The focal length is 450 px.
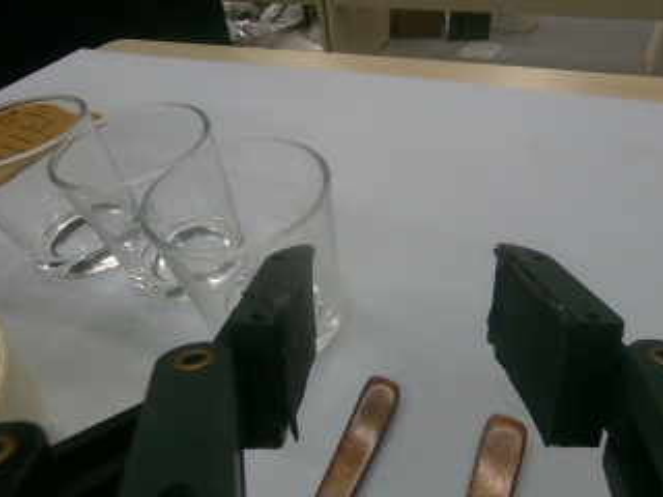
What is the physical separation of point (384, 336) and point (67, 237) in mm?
181

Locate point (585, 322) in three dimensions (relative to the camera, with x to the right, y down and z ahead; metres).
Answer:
(0.039, 0.011, 0.066)

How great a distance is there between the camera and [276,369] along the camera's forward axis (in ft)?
0.253

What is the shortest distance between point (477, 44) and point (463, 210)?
2.072m

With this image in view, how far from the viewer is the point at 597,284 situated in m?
0.222

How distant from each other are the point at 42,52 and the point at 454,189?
1.075 meters

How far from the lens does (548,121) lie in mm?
332

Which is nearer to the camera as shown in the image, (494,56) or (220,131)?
(220,131)

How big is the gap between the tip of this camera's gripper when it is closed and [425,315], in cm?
11.9

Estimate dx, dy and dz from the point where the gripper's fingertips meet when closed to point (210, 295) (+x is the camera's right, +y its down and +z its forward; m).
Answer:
(-0.062, 0.011, 0.062)

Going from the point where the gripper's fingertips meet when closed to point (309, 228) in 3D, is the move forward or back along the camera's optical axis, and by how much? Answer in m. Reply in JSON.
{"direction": "forward", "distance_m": 0.049}

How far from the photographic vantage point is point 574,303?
7.1cm

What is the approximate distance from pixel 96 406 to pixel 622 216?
11.74 inches

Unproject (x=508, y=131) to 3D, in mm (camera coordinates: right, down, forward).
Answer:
(134, -88, 330)

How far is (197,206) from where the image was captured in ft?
0.677

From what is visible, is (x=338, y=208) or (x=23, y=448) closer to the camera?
(x=23, y=448)

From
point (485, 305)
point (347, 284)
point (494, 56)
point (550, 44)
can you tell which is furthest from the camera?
point (550, 44)

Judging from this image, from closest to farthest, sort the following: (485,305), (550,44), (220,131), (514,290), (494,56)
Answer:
(514,290)
(485,305)
(220,131)
(494,56)
(550,44)

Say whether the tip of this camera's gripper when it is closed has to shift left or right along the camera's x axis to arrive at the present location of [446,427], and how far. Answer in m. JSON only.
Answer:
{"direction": "right", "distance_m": 0.030}

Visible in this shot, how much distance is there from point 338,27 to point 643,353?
1.925 m

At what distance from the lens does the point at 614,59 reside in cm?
182.6

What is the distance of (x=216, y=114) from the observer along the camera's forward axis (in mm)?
409

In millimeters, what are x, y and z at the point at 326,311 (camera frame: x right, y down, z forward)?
(-2, 28, 204)

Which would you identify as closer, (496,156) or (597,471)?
(597,471)

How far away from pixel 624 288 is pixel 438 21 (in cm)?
230.1

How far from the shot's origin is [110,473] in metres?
0.064

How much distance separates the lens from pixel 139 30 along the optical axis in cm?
123.5
